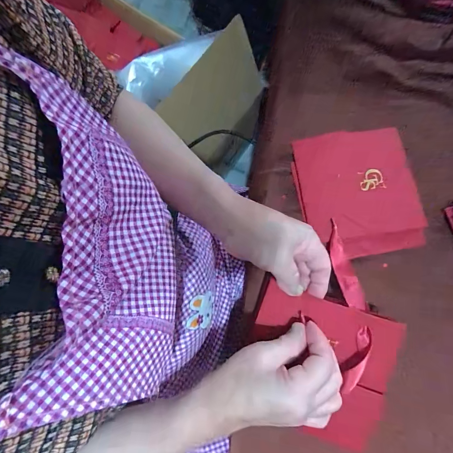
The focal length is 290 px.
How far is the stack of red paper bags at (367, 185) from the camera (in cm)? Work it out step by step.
Edges: (344, 131), (373, 255)
Actual span ≈ 15.8 cm
Span in the image = sqrt((373 - 344)^2 + (255 - 131)^2) = 127 px
Depth = focal length * actual span / span in the image = 290 * 15.8 / 127 = 36.1 cm
